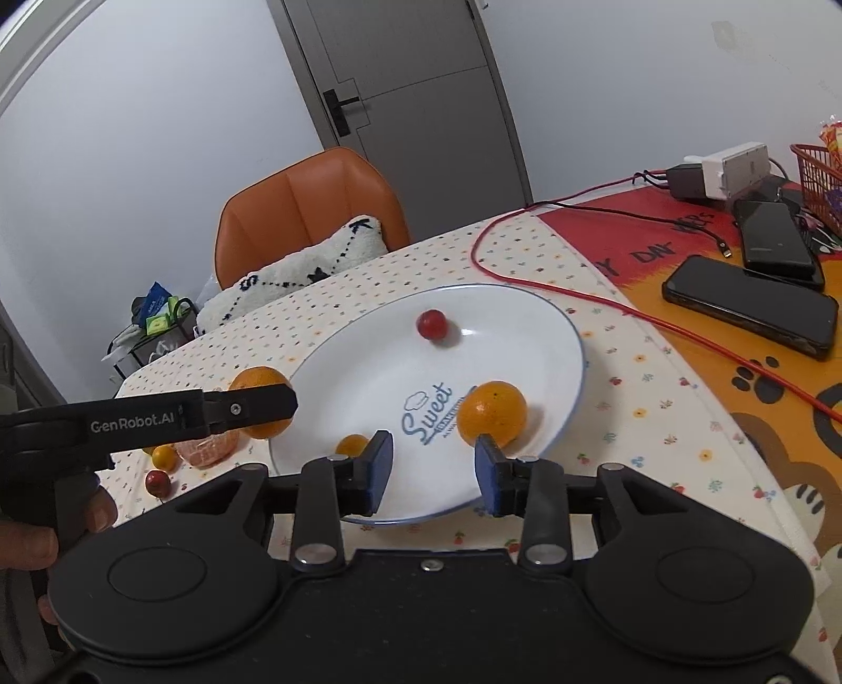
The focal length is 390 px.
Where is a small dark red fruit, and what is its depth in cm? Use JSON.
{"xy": [431, 324], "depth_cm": 29.8}
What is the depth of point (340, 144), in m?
1.60
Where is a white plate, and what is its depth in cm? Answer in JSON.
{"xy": [375, 376], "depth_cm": 30.6}
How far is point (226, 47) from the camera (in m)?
1.23
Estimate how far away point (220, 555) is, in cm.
5.0
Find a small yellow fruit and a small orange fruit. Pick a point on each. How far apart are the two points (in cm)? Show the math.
Small yellow fruit: at (164, 456), depth: about 29.4 cm
Small orange fruit: at (492, 409), depth: about 19.9 cm
Difference in the image plane: about 29.0 cm
Depth difference = 29.4 - 19.9 = 9.5 cm
Total distance = sqrt(difference in the image plane^2 + depth difference^2) = sqrt(29.0^2 + 9.5^2) = 30.5 cm
